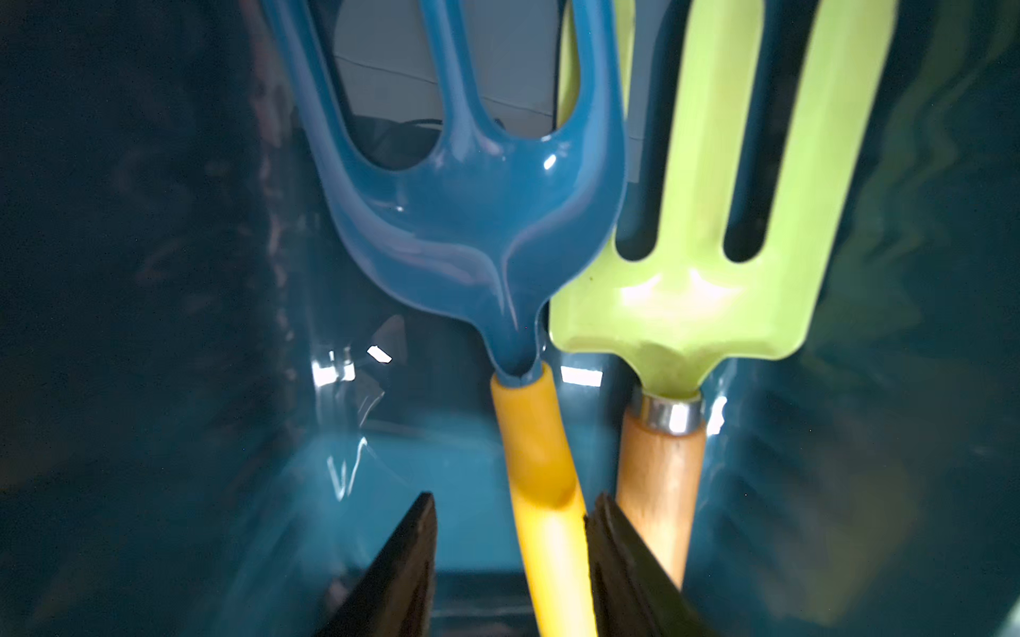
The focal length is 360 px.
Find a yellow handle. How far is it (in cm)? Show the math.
Pixel: (547, 498)
Opposite edges: (513, 509), (582, 497)
Apparent size = √((582 - 513)² + (509 - 497)²) = 70 px
True size ≈ 2.1 cm
Distance from the camera = focal length × true size / apparent size = 360 × 2.1 / 70 = 10.8 cm
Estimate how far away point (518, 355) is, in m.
0.101
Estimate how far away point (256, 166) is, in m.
0.085
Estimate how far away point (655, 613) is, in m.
0.058
